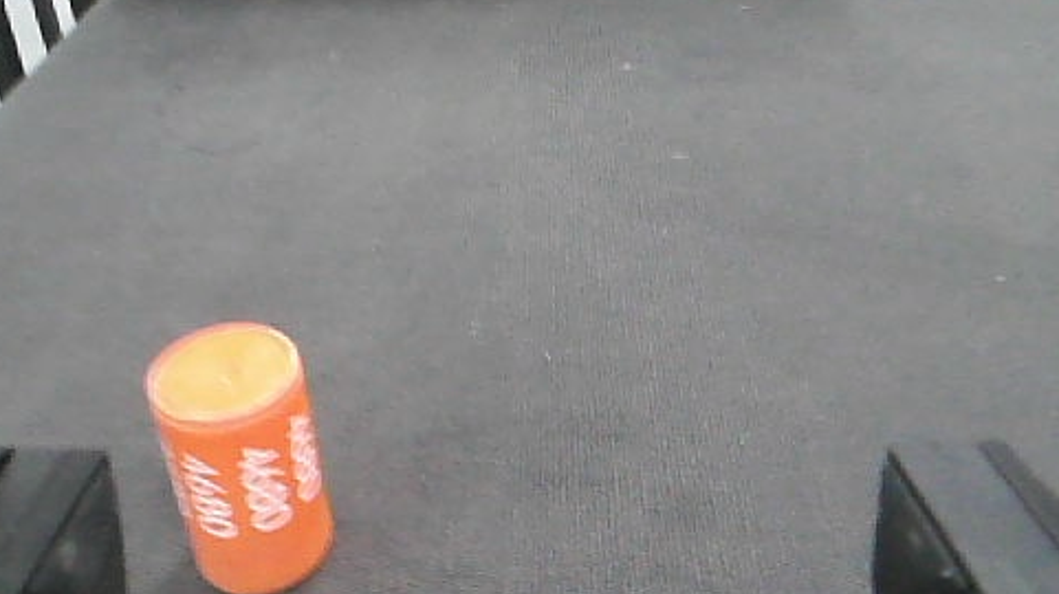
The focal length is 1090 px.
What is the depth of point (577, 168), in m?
0.597
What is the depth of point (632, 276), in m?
0.511
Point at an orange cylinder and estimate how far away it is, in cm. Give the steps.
Pixel: (227, 388)
Edges: (209, 326), (283, 589)
Size in pixels = sqrt((283 - 209)^2 + (589 - 326)^2) = 273 px
True size ≈ 9.0 cm
Depth = focal length * true size / size in pixels = 1090 * 9.0 / 273 = 35.9 cm
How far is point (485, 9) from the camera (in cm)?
78.7
